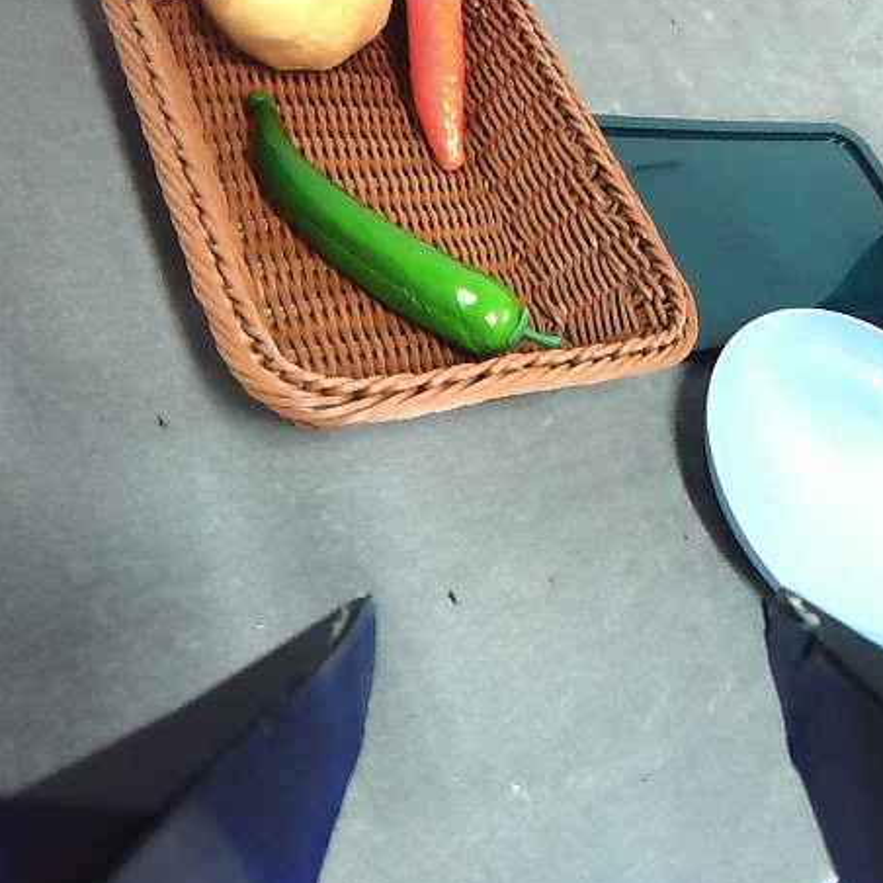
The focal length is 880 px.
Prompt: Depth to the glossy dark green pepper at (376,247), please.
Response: 35.0 cm

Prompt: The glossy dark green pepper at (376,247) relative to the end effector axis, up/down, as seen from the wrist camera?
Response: Up by 2.1 cm

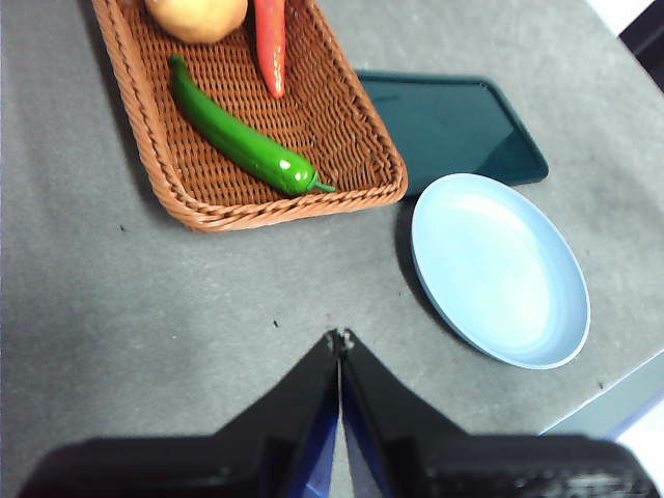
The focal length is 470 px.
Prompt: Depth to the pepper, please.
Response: 35.0 cm

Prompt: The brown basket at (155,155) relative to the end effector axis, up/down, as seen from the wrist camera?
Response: Up by 2.5 cm

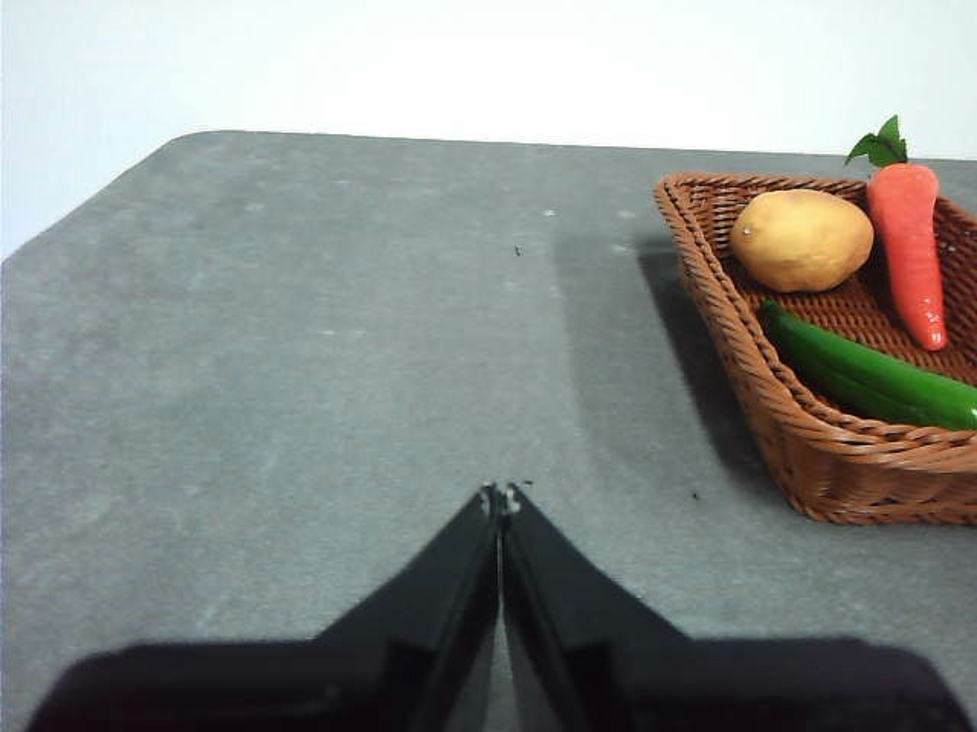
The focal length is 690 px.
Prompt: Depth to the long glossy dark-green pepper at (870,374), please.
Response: 31.8 cm

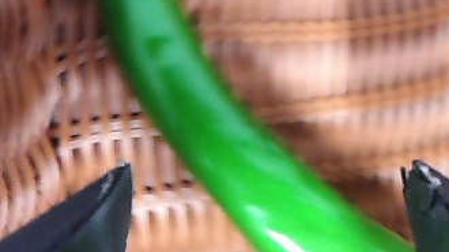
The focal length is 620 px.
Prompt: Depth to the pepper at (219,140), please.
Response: 15.1 cm

